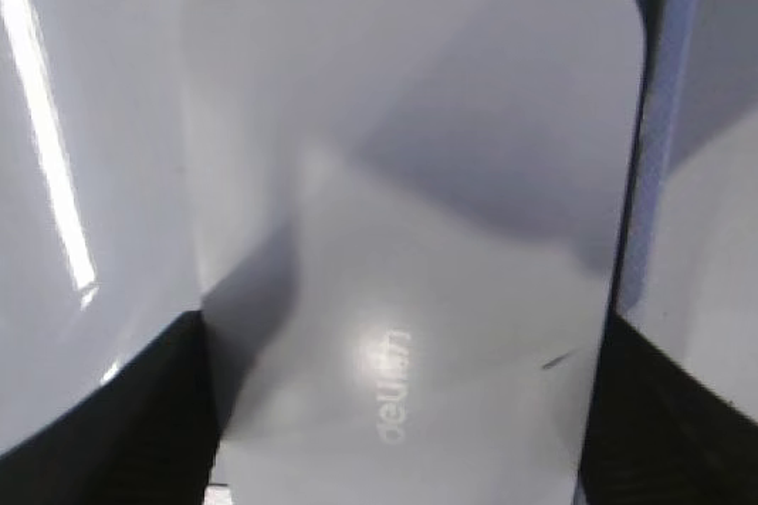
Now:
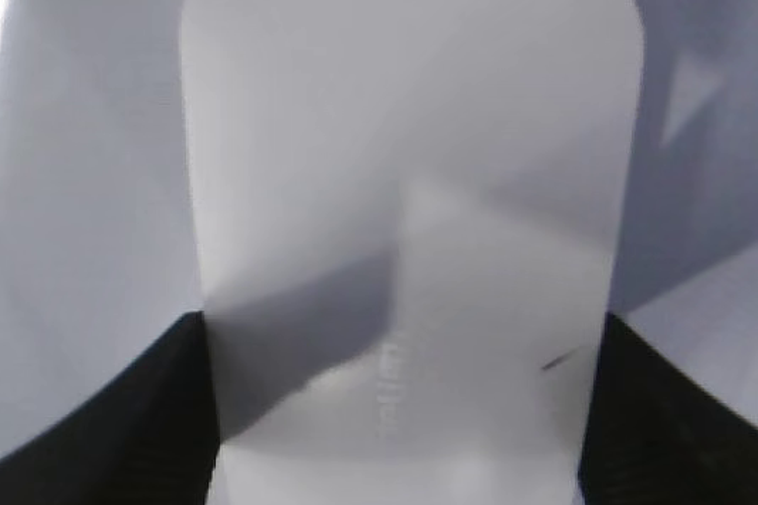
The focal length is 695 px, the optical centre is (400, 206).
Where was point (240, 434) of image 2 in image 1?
moved
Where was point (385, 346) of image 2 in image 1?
moved
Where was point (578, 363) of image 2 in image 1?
moved
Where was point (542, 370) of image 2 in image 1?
moved
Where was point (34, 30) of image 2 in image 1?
out of view
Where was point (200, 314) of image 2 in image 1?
on the gripper
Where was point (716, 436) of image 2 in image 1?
on the gripper
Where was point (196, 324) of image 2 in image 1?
on the gripper
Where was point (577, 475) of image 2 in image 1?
on the gripper
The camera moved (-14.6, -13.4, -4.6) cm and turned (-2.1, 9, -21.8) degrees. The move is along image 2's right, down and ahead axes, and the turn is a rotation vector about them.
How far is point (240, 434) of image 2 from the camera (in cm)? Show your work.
Match in image 1: it moved, so can't triangulate
Depth ~ 11.7 cm
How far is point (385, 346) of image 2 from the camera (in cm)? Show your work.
Match in image 1: it moved, so can't triangulate
Depth ~ 10.5 cm
